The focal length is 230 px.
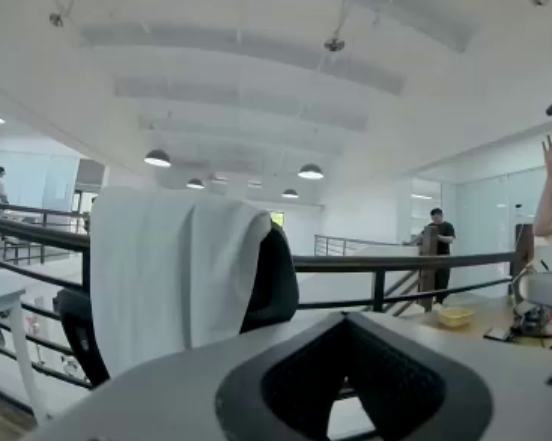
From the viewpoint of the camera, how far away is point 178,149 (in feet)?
18.53

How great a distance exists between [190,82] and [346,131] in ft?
10.79

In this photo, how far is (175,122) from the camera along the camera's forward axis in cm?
476.5

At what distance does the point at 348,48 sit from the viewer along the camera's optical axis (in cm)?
249.9

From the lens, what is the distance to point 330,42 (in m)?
1.76

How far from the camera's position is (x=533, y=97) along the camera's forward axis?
1.02 metres

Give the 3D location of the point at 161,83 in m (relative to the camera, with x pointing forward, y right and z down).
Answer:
(3.745, -2.216, -2.386)

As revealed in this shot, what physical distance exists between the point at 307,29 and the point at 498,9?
2326mm

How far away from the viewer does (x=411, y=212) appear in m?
3.56

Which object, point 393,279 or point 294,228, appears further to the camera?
point 294,228

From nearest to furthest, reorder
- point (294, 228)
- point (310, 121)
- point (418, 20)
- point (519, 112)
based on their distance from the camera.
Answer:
point (519, 112), point (418, 20), point (310, 121), point (294, 228)

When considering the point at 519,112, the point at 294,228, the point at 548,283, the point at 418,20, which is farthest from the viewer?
the point at 294,228

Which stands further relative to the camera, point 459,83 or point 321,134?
point 321,134

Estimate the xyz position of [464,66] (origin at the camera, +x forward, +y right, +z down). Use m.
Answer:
(1.770, 2.200, -1.924)

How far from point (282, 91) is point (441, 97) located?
8.792ft

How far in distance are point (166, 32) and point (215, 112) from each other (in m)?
1.84

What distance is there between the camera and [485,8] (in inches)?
43.25

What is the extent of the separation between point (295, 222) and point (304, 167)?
91.49 inches

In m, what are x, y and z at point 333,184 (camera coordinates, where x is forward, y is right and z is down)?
(5.804, 1.482, -0.954)

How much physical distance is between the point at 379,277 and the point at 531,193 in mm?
3333

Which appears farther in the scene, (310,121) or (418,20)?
(310,121)

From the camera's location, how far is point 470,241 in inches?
124.97

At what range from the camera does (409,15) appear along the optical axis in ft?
5.28
